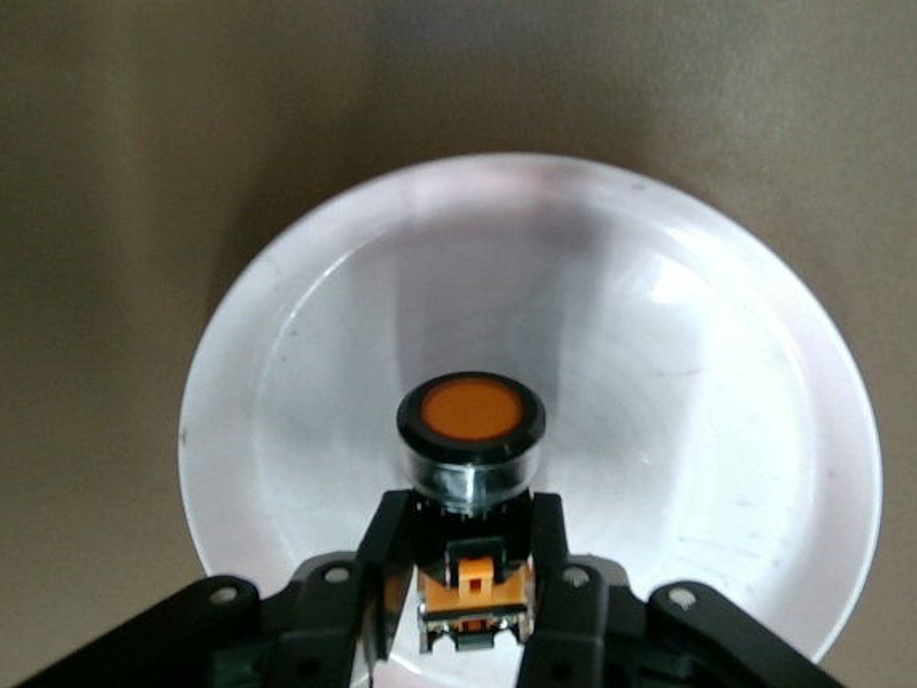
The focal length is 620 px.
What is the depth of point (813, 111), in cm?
15.0
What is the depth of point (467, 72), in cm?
15.4
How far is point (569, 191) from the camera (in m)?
0.150
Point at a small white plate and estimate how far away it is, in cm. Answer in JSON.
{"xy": [710, 454], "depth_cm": 17.4}
